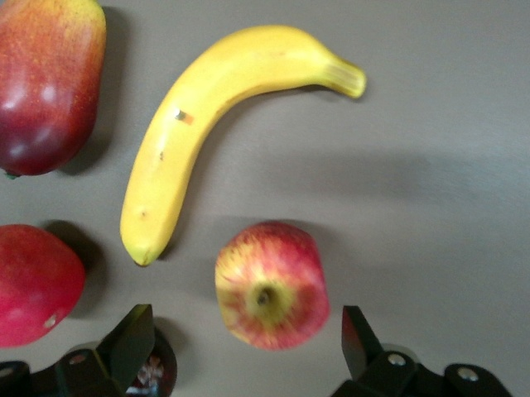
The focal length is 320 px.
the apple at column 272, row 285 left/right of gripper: right
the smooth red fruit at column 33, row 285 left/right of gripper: left
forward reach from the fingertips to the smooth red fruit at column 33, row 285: 1.1 in
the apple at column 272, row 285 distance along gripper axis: 0.3 in
